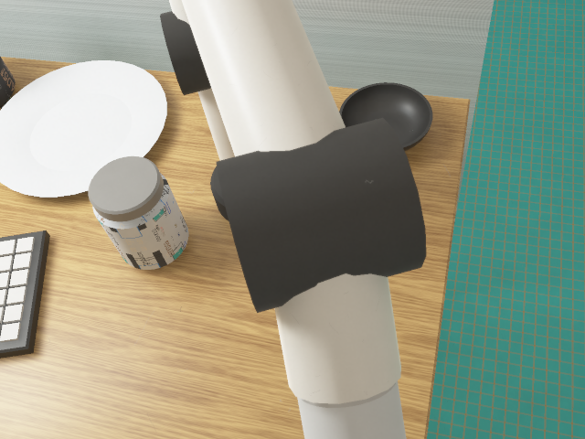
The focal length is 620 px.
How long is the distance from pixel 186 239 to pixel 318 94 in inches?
15.14

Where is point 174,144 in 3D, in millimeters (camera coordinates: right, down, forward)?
(-133, -83, 696)

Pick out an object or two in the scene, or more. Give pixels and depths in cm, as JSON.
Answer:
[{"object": "bowl", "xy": [391, 107], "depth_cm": 68.1}, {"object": "jar", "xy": [138, 212], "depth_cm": 53.1}, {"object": "plate", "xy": [78, 125], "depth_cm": 72.5}]

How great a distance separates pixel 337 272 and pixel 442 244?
376 millimetres

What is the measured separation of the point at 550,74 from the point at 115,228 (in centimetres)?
134.9

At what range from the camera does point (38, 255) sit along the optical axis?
0.612m

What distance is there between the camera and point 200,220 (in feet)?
2.071

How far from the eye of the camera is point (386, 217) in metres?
0.221

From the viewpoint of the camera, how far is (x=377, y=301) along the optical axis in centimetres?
23.9

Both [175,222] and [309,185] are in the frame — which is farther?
[175,222]

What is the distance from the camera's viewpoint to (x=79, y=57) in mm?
928

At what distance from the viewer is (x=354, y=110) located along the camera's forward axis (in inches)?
26.61

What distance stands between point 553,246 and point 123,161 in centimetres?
100.7

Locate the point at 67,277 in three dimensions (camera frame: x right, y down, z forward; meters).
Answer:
(-0.221, 0.057, 0.610)

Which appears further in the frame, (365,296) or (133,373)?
(133,373)

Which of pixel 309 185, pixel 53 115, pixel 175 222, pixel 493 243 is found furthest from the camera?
pixel 493 243

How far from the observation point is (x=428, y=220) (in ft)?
1.968

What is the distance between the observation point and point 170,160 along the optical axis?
683 mm
